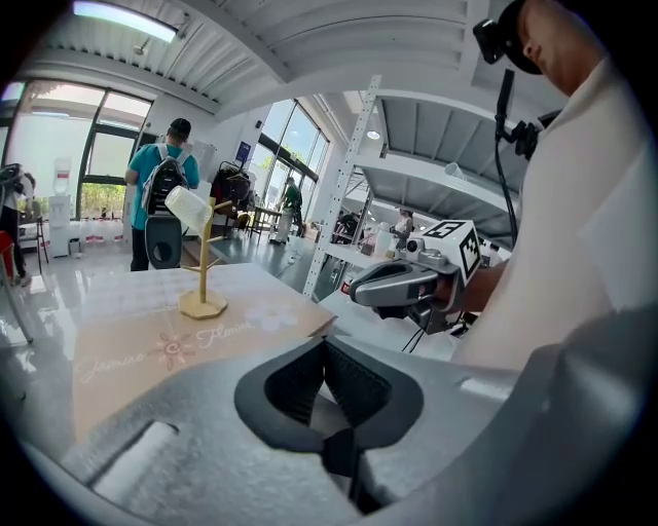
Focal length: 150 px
| pixel x=190, y=342–the tree at x=206, y=269 distance | 0.22 m |
| range to pixel x=296, y=174 | 4.99 m |
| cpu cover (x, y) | cpu cover not found |
| pixel x=442, y=291 depth from viewpoint | 0.17 m |
